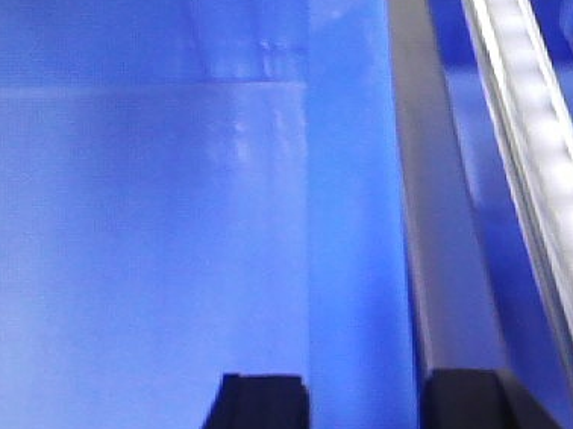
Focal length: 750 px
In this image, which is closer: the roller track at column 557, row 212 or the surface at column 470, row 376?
surface at column 470, row 376
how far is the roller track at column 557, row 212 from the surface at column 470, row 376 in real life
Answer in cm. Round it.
37
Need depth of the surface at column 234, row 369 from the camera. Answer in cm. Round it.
27
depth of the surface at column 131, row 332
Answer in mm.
284
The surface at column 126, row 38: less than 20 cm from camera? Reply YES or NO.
NO
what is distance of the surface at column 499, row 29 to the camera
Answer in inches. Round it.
21
